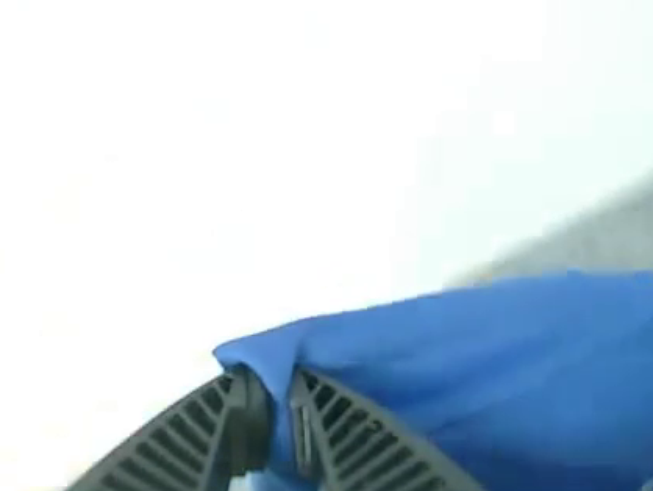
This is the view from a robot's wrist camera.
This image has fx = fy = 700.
Operator: What is the true 3D distance from point (339, 32) to point (438, 488)?
(a) 77.9 cm
(b) 38.9 cm
Robot: b
Operator: Is point (385, 257) more distant from the camera than 80 cm?
(a) Yes
(b) No
Robot: b
Operator: Which object, point (216, 17) or point (47, 355), has more distance to the camera?
(a) point (47, 355)
(b) point (216, 17)
Robot: a
